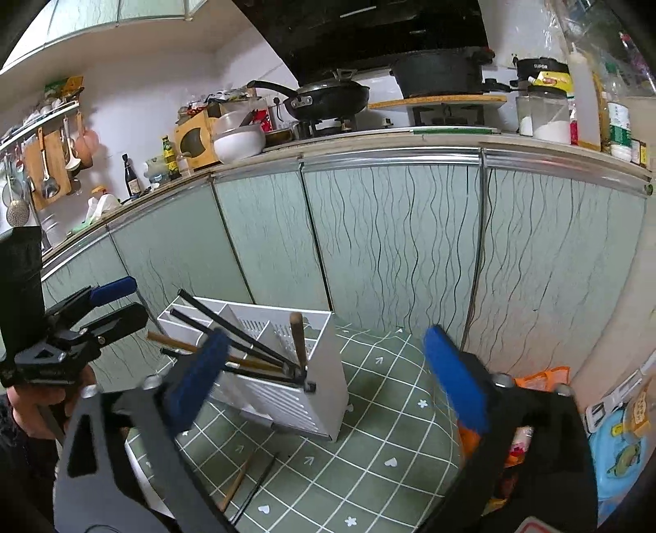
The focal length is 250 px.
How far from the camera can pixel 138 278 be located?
0.687 m

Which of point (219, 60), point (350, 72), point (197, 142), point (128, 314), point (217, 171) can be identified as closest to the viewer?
point (128, 314)

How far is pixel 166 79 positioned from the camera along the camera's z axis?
0.981 meters

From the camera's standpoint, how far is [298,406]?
0.225 metres

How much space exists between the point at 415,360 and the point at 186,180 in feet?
2.984

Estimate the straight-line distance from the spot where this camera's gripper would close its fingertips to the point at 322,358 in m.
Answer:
0.112

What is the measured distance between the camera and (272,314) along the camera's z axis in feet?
0.919

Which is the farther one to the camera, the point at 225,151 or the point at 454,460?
the point at 225,151

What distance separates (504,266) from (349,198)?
0.402 metres

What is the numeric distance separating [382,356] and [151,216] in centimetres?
81.9

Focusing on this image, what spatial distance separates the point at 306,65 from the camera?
900 millimetres

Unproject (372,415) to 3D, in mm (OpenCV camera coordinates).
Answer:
(67, 220, 311)

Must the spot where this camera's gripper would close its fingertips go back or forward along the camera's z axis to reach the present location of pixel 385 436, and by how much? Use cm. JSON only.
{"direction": "forward", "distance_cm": 14.8}

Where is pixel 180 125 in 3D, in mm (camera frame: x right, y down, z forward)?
(-809, -764, 1082)

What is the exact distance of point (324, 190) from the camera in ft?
2.086

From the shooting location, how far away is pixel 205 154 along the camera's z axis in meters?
1.066

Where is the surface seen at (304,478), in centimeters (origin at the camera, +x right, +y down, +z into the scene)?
(-2.7, 28.1, 23.6)

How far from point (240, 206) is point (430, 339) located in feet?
2.823

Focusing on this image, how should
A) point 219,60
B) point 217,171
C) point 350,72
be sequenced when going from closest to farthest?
point 350,72, point 217,171, point 219,60

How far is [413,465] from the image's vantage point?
22.8 centimetres

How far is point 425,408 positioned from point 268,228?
0.707 m

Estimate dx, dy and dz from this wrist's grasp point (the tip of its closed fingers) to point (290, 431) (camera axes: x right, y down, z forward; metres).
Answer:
(-0.051, 0.199, 0.162)

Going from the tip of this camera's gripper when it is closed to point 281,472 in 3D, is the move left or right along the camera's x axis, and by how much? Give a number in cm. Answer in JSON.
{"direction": "left", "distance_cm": 6.1}

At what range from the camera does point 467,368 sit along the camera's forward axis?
0.252ft

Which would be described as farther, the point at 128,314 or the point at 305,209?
the point at 305,209

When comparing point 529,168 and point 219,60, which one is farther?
point 219,60

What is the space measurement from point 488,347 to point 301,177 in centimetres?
69.3
